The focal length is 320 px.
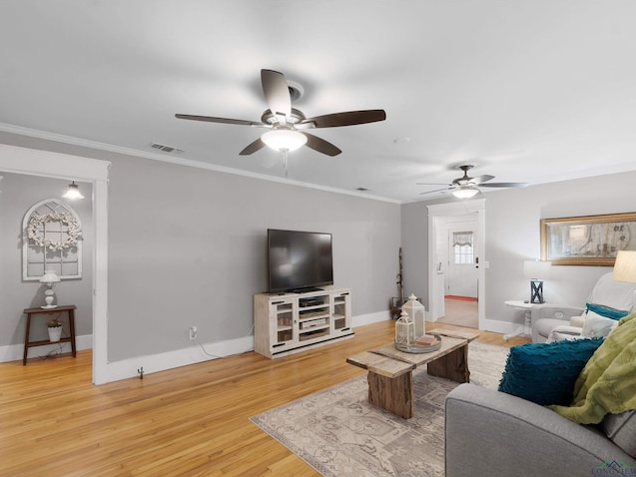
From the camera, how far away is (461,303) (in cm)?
840

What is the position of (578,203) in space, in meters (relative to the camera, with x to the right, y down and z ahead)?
(3.75, -0.51, 4.62)

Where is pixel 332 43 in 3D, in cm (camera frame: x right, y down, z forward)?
(8, -107, 175)

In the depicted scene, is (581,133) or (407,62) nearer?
(407,62)

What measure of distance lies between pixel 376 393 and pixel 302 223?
2928 millimetres

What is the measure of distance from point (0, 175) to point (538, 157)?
672 centimetres

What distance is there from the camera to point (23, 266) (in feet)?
14.1

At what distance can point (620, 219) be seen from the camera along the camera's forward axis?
13.9 ft

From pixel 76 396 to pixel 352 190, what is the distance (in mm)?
4636

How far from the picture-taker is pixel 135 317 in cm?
351

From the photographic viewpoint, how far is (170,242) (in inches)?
149

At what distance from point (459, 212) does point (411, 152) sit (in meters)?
2.81

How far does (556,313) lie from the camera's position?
402cm

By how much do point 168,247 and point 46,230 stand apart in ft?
7.10

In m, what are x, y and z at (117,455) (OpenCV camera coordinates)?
(-1.34, 1.45, 2.13)

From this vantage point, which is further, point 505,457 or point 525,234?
point 525,234

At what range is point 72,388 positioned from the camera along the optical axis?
3217mm

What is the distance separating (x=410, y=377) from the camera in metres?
2.56

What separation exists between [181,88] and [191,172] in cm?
188

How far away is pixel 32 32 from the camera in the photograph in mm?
1663

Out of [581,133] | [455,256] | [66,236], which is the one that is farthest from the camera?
[455,256]

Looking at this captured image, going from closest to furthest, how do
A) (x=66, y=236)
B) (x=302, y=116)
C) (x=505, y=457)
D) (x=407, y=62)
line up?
(x=505, y=457) → (x=407, y=62) → (x=302, y=116) → (x=66, y=236)

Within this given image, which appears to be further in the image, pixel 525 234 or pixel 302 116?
pixel 525 234
